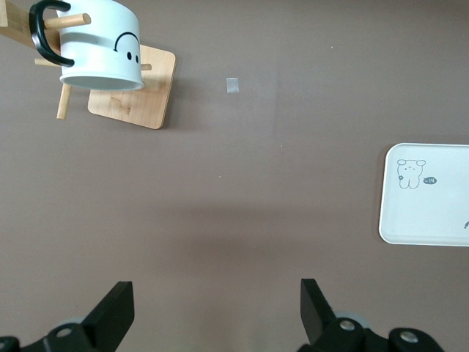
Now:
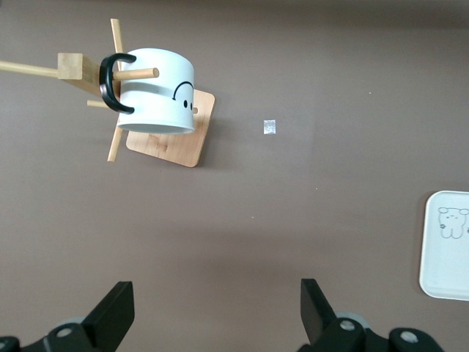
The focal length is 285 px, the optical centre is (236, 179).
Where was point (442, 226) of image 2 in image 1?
[401, 178]
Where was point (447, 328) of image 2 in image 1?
[402, 270]
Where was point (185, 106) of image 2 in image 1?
[129, 58]
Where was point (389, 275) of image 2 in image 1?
[351, 226]
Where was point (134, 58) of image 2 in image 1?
[68, 6]
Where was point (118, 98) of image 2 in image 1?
[56, 50]
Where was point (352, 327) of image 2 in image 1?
on the gripper
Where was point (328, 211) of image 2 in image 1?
[293, 167]
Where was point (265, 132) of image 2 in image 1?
[228, 90]
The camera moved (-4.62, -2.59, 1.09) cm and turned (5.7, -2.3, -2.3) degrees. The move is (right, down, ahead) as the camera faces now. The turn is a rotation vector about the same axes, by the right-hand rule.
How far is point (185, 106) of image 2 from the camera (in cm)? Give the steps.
Match in image 1: (129, 58)
Lens distortion: small
Without the rotation = (129, 58) rotated by (-5.7, 2.3, 2.3) degrees = (150, 88)
Parallax in x = 150 - 185 = -35 px
Pixels from centre = 150 - 236 = -86 px
Depth = (focal length * move right - pixels from centre * move ahead) / parallax = (285 * (-4.62) - (-86) * 1.09) / (-35) = (-1316.7 - (-93.74)) / (-35) = -1222.96 / (-35) = 34.9 cm
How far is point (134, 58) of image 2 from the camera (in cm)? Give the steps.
Match in image 1: (68, 6)
Lens distortion: small
Without the rotation = (68, 6) rotated by (-5.7, 2.3, 2.3) degrees = (97, 40)
Parallax in x = 97 - 134 = -37 px
Pixels from centre = 97 - 236 = -139 px
Depth = (focal length * move right - pixels from centre * move ahead) / parallax = (285 * (-4.62) - (-139) * 1.09) / (-37) = (-1316.7 - (-151.51)) / (-37) = -1165.19 / (-37) = 31.5 cm
